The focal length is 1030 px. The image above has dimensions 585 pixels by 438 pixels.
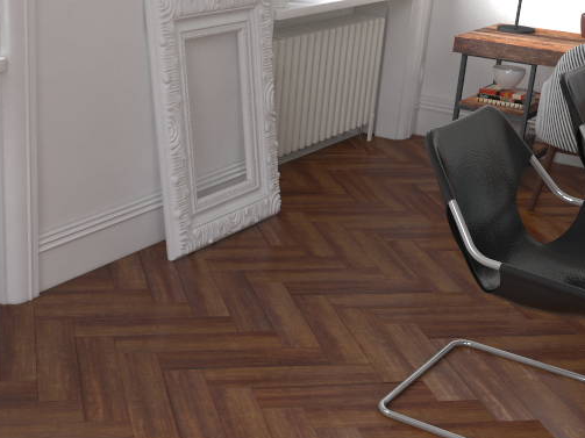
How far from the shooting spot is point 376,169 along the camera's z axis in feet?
18.8

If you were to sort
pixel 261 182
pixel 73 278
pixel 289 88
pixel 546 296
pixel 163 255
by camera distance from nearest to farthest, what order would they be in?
pixel 546 296 → pixel 73 278 → pixel 163 255 → pixel 261 182 → pixel 289 88

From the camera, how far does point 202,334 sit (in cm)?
359

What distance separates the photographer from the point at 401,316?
388 centimetres

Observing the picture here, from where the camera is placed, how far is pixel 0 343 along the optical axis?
3.38 meters

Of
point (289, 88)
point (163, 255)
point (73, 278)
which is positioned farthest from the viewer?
point (289, 88)

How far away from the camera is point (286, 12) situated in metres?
4.84

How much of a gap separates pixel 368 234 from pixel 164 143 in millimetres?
1113

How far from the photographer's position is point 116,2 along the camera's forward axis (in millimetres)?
3836

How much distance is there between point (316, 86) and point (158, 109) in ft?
5.50

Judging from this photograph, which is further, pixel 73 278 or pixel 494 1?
pixel 494 1

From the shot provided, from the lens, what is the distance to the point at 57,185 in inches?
149

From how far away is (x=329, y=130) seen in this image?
5831mm

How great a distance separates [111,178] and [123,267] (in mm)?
365

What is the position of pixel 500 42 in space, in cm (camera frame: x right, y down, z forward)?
(103, -88, 535)

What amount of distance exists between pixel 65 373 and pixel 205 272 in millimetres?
1016

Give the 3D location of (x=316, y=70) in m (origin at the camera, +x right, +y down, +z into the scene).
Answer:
(0.12, -0.78, 5.53)

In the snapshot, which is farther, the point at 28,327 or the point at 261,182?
the point at 261,182

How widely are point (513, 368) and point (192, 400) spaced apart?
44.3 inches

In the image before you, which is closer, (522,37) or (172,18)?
(172,18)

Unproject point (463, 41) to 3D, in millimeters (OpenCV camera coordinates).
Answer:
(863, -903, 5445)

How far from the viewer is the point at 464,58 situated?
552 centimetres

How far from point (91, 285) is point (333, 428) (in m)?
1.29
